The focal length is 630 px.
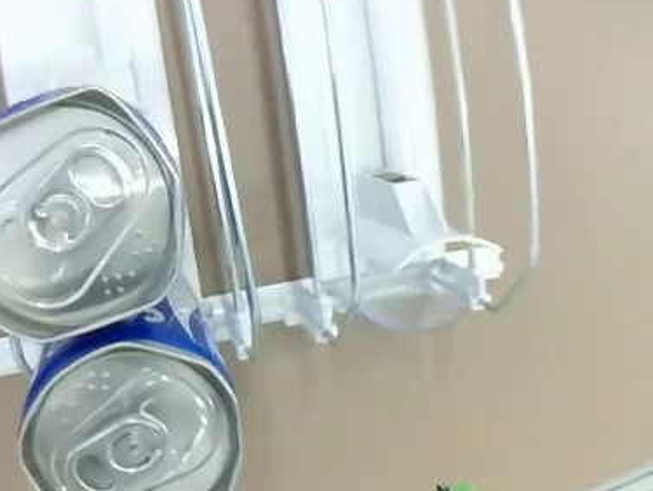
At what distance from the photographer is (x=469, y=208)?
302 mm

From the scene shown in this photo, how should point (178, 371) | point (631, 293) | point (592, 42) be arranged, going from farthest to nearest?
1. point (631, 293)
2. point (592, 42)
3. point (178, 371)

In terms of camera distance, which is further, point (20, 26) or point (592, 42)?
point (592, 42)

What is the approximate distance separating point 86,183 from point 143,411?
0.166ft

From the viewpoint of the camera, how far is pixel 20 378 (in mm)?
251

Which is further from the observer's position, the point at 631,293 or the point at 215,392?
the point at 631,293

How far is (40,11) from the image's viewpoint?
0.224 meters

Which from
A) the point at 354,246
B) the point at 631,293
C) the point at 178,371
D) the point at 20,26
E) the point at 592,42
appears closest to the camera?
the point at 178,371

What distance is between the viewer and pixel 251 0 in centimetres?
25.4

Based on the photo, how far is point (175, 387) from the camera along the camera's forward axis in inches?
5.13

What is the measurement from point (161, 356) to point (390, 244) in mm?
130

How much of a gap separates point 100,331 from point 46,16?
0.161 m

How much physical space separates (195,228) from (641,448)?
1.087ft

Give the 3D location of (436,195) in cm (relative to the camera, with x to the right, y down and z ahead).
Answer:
(5.1, -2.4, 29.1)

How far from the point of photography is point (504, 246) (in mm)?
315

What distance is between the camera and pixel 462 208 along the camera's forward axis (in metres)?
0.303

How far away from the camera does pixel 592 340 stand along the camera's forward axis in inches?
13.65

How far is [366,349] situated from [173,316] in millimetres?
168

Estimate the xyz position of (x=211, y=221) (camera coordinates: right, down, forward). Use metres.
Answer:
(-0.048, -0.011, 0.265)

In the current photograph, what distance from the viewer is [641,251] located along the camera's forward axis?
347mm

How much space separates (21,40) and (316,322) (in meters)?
0.170

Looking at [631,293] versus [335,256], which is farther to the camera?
[631,293]

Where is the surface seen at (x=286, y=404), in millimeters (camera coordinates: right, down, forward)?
(-19, 76, 294)
